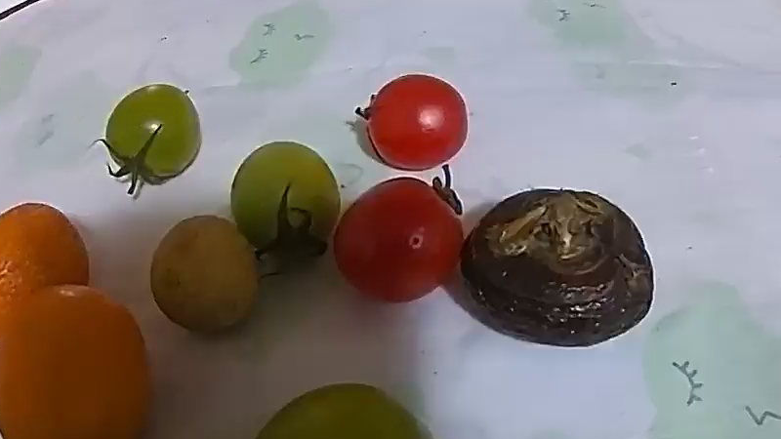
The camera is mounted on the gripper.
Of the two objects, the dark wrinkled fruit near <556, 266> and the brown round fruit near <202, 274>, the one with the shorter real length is the brown round fruit.
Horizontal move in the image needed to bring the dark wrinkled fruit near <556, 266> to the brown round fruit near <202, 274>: left.
